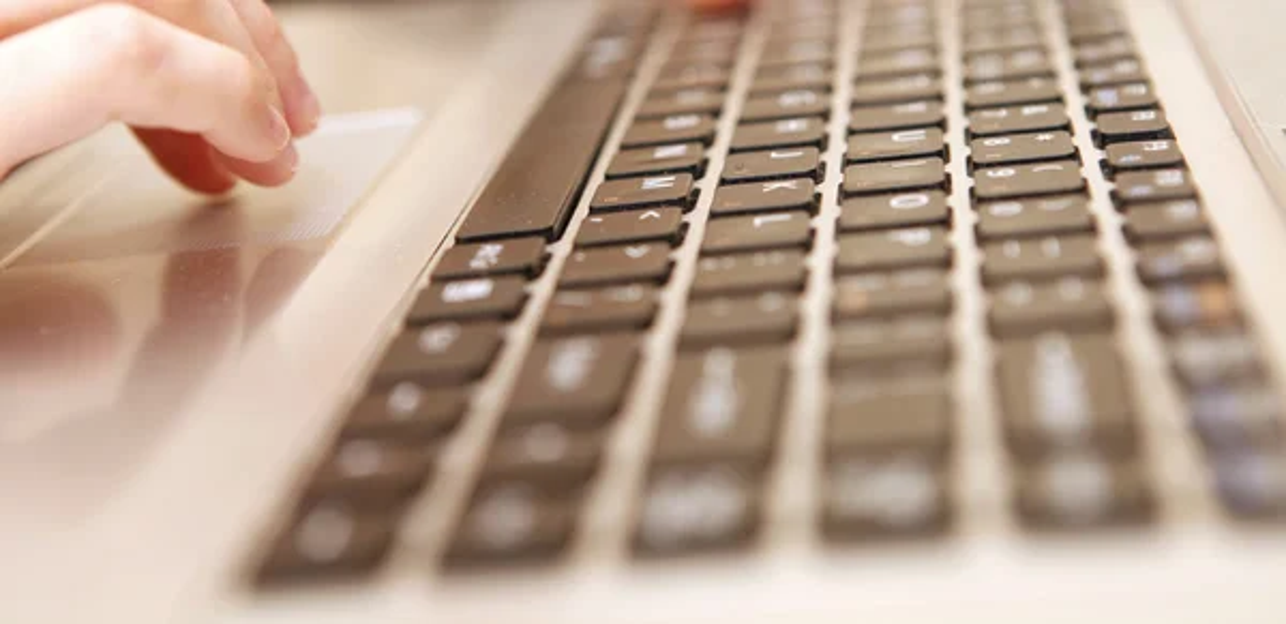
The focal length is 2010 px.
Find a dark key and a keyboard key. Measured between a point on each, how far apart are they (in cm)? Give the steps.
Dark key: at (543, 168), depth ≈ 30.3 cm
Keyboard key: at (1083, 494), depth ≈ 20.8 cm
Gap across the image ≈ 7.3 cm
Depth gap = 30.3 - 20.8 = 9.5 cm
Distance = √(gap across the image² + depth gap²) = √(7.3² + 9.5²) = 12.0 cm
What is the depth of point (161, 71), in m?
0.279
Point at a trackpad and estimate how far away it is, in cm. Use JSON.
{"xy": [219, 221], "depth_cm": 31.2}
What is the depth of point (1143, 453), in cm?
21.2
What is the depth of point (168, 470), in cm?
24.0
